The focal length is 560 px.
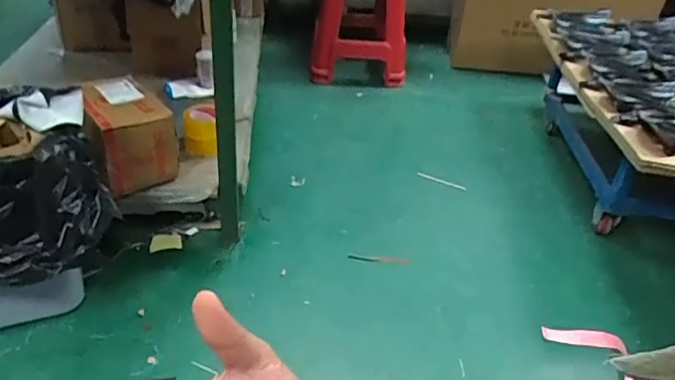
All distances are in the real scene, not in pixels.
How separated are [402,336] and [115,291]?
0.630 metres

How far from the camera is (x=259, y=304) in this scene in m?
1.242

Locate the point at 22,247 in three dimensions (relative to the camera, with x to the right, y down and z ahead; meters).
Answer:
(-0.539, 0.098, 0.966)

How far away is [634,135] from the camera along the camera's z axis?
1158 mm

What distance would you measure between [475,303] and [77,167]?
2.804 feet

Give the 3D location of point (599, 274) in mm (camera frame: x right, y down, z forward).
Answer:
(612, 196, 1317)

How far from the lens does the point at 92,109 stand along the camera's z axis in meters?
1.241

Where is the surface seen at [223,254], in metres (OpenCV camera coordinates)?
(-0.266, 0.150, 1.321)

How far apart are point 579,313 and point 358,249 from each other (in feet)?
1.717

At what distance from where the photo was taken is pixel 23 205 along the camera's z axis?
3.105 feet

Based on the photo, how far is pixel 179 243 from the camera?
136.0 cm

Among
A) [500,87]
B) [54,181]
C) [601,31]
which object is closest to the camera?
[54,181]

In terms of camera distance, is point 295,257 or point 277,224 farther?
point 277,224

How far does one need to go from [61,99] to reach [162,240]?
1.501 feet

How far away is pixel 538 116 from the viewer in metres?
1.833

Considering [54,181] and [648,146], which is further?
[648,146]

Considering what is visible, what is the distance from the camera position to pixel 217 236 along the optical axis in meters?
1.390

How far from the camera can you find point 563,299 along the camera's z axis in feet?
4.212

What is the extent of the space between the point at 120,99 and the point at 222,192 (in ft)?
1.010

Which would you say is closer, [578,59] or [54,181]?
[54,181]

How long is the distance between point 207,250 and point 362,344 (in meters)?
0.431

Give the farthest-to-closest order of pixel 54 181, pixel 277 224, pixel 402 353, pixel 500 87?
1. pixel 500 87
2. pixel 277 224
3. pixel 402 353
4. pixel 54 181

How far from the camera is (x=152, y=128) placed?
120.4 centimetres
